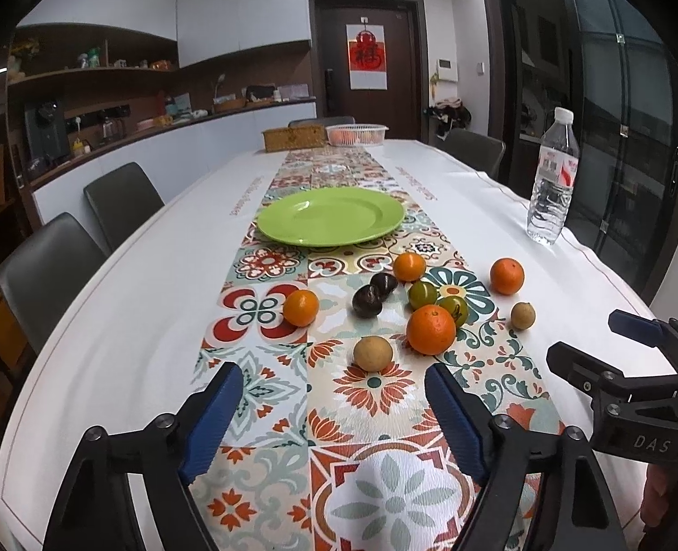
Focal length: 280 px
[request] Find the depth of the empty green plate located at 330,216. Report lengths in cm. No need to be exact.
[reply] Approximately 42 cm.
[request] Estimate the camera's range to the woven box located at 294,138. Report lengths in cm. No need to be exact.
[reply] Looks like 102 cm.
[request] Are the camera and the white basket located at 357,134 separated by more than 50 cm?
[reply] Yes.
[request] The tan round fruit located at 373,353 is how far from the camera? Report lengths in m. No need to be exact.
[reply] It's roughly 0.19 m from the lens.
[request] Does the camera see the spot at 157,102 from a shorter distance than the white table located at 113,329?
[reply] No.
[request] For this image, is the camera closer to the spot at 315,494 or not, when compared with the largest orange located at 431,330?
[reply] Yes.
